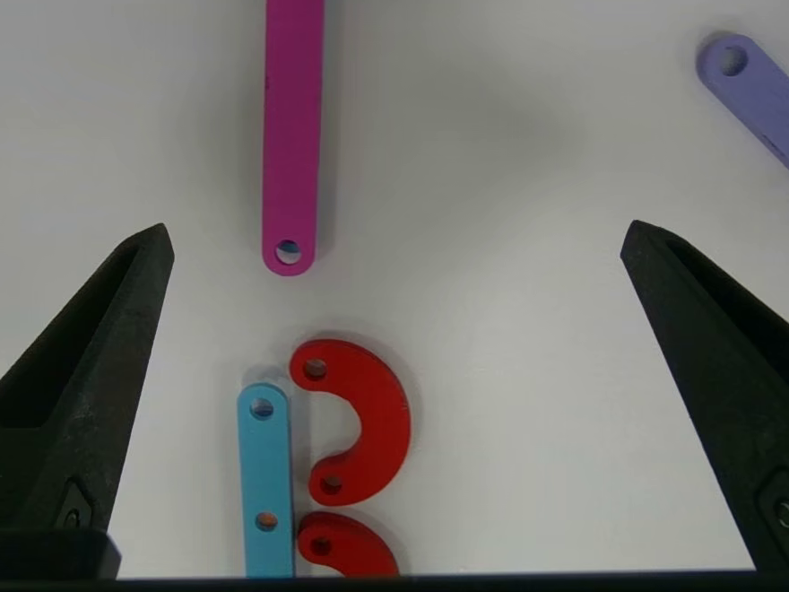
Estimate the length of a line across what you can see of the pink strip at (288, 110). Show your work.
Actual size ≈ 2.0 cm
Edges: (264, 110), (321, 111)
Size in the image = √((321 - 264)² + (111 - 110)²) = 57 px
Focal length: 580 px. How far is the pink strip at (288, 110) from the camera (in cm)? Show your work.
Distance from the camera = focal length · actual size / size in the image = 580 · 2.0 / 57 = 20.4 cm
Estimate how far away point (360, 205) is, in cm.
22.3
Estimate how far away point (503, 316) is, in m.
0.23
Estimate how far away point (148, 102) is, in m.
0.22
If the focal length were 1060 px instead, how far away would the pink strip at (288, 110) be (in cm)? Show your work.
Distance from the camera = focal length · actual size / size in the image = 1060 · 2.0 / 57 = 37.2 cm
